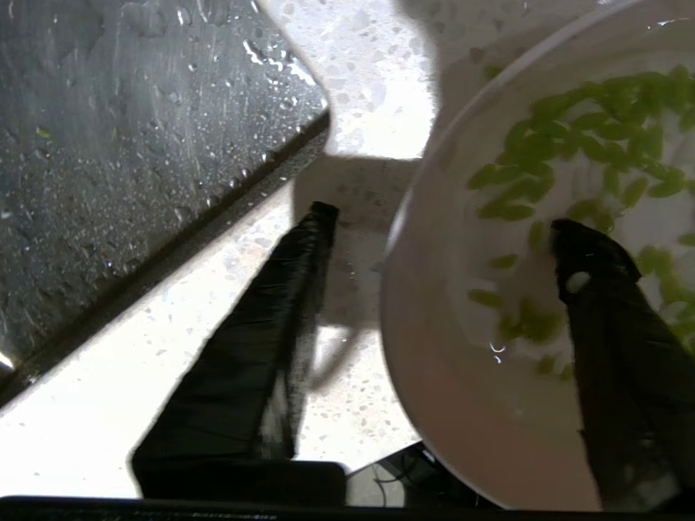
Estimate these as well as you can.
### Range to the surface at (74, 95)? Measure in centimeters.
approximately 39.0 centimeters

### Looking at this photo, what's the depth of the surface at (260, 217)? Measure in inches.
approximately 5.6 inches

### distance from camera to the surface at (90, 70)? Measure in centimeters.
approximately 37.7 centimeters

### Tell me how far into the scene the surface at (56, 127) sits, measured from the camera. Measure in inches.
approximately 16.0 inches

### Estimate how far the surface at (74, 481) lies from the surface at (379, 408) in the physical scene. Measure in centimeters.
approximately 14.4 centimeters

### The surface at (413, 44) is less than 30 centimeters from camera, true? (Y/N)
Y

